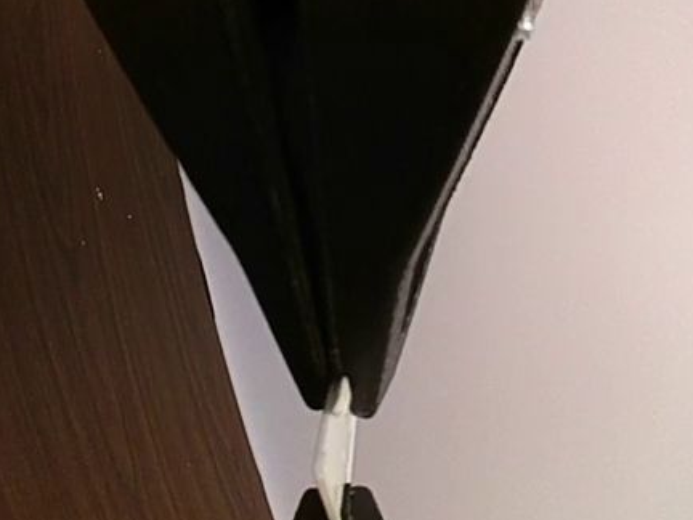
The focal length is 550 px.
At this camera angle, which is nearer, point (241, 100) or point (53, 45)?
point (241, 100)

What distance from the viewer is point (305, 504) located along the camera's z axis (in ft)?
0.282

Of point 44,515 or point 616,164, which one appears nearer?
point 44,515

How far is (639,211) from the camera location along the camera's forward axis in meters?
0.583

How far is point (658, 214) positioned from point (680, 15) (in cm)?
25.2

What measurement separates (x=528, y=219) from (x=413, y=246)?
589 mm

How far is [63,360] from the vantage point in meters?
0.363

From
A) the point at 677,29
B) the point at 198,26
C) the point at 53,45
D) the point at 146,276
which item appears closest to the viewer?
the point at 198,26

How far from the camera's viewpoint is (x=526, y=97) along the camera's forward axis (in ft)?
1.927

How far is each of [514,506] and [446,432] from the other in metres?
0.149

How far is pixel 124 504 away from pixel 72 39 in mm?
414

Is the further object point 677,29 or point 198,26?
point 677,29

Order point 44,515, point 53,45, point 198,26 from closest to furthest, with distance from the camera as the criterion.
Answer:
point 198,26
point 44,515
point 53,45

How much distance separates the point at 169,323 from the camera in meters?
0.532

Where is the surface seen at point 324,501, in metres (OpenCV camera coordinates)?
(-0.003, 0.039, 0.082)

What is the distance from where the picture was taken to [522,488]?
647 mm

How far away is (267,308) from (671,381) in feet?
2.293

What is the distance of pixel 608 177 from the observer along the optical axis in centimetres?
58.4

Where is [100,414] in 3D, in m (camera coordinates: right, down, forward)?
(-0.193, 0.125, 0.389)

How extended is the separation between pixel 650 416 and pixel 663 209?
0.264m

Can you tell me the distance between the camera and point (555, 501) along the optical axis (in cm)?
64.3

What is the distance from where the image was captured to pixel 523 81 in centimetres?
58.5

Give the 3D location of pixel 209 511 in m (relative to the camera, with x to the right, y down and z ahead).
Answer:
(-0.139, 0.262, 0.513)
